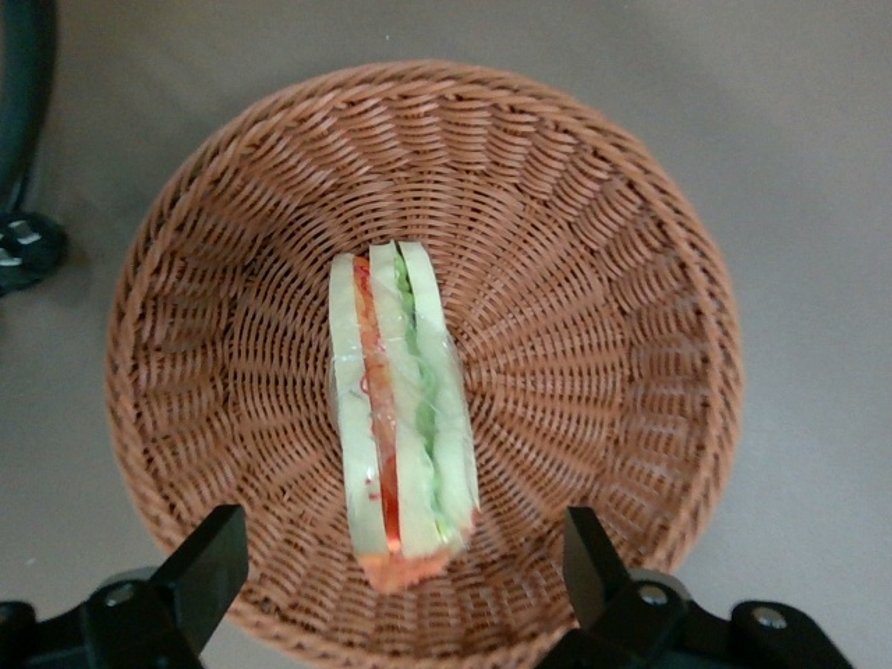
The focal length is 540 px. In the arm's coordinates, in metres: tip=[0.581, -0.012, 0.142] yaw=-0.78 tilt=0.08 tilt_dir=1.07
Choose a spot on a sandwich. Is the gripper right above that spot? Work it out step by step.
Sandwich: at (397, 441)
Where the gripper would land: (415, 489)
Gap right in the picture ≈ -0.007 m
Gap up in the picture ≈ 0.014 m
Picture right, in the arm's axes = (cos(yaw), sin(yaw)) = (cos(-0.78), sin(-0.78)) = (0.711, -0.703)
Picture up, in the arm's axes = (-sin(yaw), cos(yaw)) = (0.703, 0.711)
Move = gap right * picture right + gap up * picture up = -0.007 * (0.711, -0.703) + 0.014 * (0.703, 0.711) = (0.005, 0.015) m
Goal = tip + move = (0.581, -0.012) + (0.005, 0.015) = (0.586, 0.003) m
Length of the move = sqrt(0.005^2 + 0.015^2) = 0.016 m
Lined up (within 0.02 m)? 0.016 < 0.02, so yes
